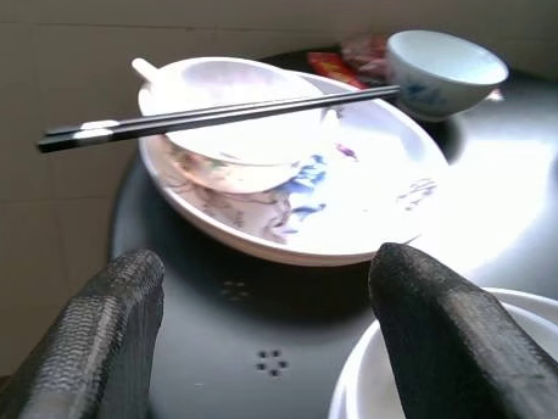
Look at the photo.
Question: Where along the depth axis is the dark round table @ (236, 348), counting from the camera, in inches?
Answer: Approximately 10 in.

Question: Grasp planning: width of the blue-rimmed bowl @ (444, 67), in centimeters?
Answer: The blue-rimmed bowl @ (444, 67): about 10 cm.

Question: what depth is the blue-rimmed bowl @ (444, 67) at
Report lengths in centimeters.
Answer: That's 43 cm.

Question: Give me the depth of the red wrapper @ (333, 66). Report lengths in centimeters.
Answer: Estimated at 49 cm.

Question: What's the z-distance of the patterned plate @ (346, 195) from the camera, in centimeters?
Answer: Maybe 35 cm.

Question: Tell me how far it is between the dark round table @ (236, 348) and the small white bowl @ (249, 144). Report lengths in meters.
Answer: Roughly 0.13 m.

